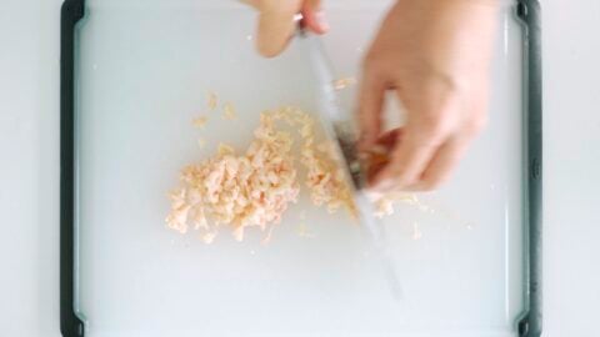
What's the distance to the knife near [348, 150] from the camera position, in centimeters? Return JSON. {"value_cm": 68.5}
